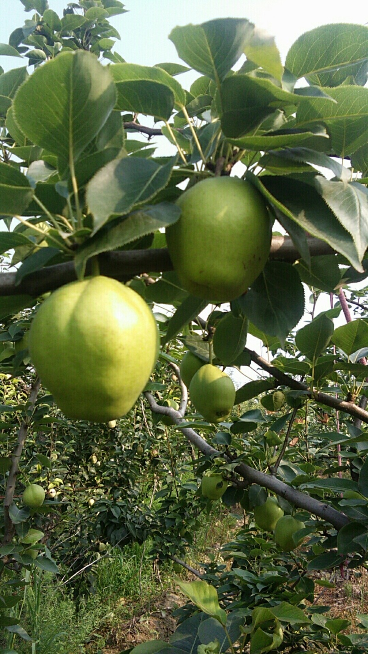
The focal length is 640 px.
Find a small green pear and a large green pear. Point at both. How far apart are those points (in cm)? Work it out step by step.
Small green pear: at (212, 393), depth ~ 83.8 cm
Large green pear: at (94, 347), depth ~ 42.5 cm
Difference in the image plane ~ 12.1 cm
Depth difference = 83.8 - 42.5 = 41.3 cm
Distance = sqrt(difference in the image plane**2 + depth difference**2) = sqrt(12.1**2 + 41.3**2) = 43.0 cm
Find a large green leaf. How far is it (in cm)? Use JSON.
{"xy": [66, 102], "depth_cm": 45.8}
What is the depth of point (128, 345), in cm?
43.6
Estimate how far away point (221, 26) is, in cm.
47.1
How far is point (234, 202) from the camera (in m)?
0.466
